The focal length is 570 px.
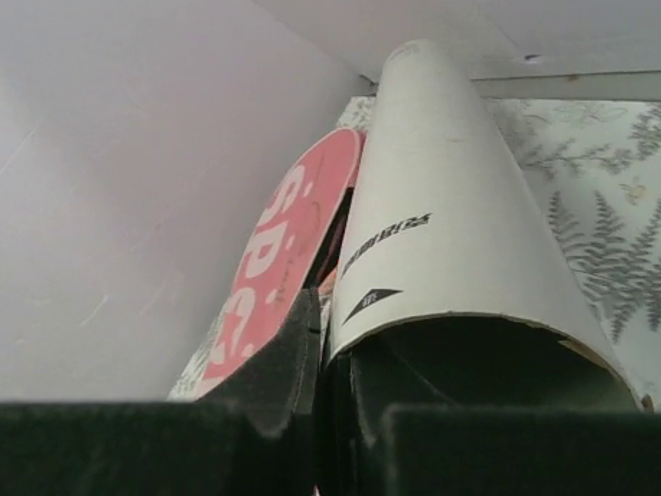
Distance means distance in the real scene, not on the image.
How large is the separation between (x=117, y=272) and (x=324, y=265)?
377 millimetres

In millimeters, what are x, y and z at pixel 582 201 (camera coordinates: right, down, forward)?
(147, -27, 325)

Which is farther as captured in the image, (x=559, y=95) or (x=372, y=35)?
(x=372, y=35)

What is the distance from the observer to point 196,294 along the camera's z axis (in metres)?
0.819

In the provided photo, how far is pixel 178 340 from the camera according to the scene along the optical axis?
826 mm

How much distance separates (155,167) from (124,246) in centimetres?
11.7

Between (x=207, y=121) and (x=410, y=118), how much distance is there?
1.973ft

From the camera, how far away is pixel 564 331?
0.313 feet

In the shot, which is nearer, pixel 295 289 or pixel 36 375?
pixel 295 289

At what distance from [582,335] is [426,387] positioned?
3.2cm

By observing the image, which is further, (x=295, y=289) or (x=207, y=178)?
(x=207, y=178)

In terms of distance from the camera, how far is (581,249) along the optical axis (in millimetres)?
309

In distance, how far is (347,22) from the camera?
0.623m

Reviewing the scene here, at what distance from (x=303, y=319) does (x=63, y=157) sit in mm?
705

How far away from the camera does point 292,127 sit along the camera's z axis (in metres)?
0.806

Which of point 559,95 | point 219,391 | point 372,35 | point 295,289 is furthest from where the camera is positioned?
point 372,35

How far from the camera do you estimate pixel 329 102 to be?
814mm

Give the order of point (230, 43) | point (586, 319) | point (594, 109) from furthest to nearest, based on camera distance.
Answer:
point (230, 43)
point (594, 109)
point (586, 319)

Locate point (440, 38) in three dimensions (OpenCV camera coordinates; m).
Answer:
(0.101, -0.192, 0.509)

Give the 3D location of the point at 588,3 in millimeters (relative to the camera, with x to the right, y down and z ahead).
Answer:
(157, -149, 334)

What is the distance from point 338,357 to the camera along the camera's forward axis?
0.321 ft

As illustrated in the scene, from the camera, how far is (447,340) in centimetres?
14.1

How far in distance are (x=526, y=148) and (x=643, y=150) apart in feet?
0.315
